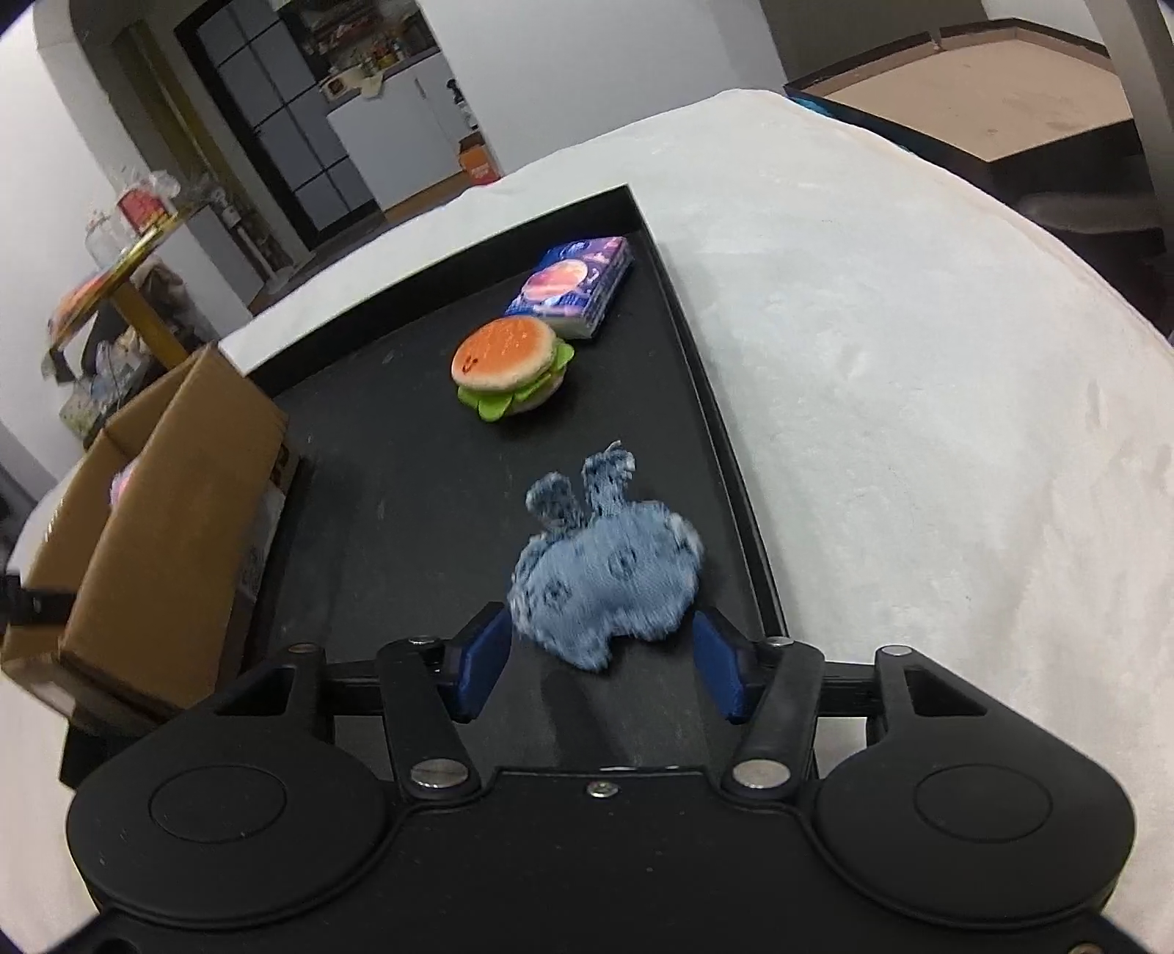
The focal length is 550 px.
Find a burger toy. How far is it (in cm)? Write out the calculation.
Location: (511, 362)
Endpoints: (469, 406), (549, 327)
Apparent size = sqrt((549 - 469)**2 + (406 - 327)**2) = 112 px
Actual size ~ 4.7 cm
Depth = focal length * actual size / apparent size = 550 * 4.7 / 112 = 23.1 cm
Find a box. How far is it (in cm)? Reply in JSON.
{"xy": [152, 634], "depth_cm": 15.2}
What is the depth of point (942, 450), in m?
0.144
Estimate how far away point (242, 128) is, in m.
2.018
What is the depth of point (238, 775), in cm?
5.1
